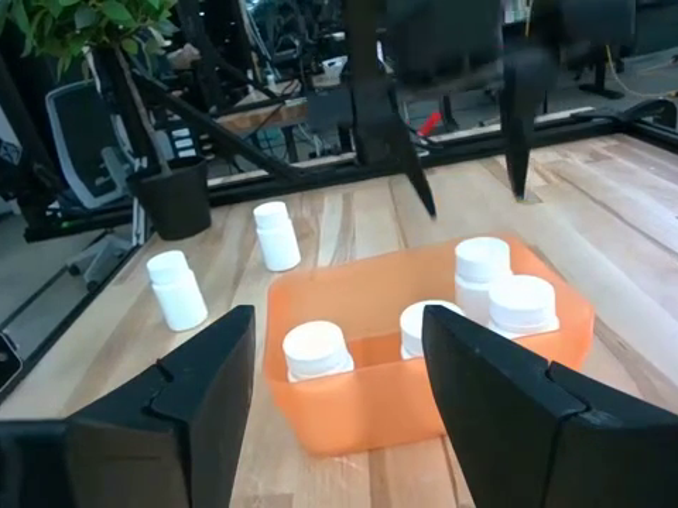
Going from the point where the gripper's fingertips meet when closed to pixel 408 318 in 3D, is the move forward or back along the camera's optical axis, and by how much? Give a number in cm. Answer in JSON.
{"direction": "forward", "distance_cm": 15.6}

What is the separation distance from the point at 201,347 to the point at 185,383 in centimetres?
1.3

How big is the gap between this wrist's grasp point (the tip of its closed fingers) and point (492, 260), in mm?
192

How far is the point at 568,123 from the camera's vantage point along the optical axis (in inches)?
29.19

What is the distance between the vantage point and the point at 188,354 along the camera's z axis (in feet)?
0.249

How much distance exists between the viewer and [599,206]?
0.510 m

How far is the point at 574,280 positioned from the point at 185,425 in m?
0.405

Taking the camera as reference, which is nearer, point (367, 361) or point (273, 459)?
point (273, 459)

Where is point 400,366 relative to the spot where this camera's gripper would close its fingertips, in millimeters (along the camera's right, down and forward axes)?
(29, 40, 133)

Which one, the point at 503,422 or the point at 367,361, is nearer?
the point at 503,422

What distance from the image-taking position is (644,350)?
0.313 m

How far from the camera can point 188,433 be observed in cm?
5.8

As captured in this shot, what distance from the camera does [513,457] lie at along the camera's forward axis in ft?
0.239

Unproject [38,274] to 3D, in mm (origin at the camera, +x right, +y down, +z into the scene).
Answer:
(-1973, 135, 2867)

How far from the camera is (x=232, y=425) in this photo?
3.23 inches

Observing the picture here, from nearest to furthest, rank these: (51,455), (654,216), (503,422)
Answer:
(51,455) < (503,422) < (654,216)

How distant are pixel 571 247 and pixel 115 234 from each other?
2.183 ft

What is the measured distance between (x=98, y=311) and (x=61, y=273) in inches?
109.17

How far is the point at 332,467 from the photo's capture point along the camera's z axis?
27.2cm

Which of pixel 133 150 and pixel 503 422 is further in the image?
pixel 133 150

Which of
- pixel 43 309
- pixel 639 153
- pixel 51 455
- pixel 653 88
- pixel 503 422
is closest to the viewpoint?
pixel 51 455

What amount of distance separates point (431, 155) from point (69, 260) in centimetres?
292.3

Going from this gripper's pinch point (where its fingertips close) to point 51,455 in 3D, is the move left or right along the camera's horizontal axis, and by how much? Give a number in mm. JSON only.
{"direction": "left", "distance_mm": 24}

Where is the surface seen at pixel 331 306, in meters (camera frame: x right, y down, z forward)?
(-0.007, 0.042, 0.363)

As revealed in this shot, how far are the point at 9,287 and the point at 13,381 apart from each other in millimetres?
2986

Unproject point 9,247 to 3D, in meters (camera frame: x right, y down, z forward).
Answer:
(-2.703, -0.052, 3.551)

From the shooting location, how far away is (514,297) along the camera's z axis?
26.9cm
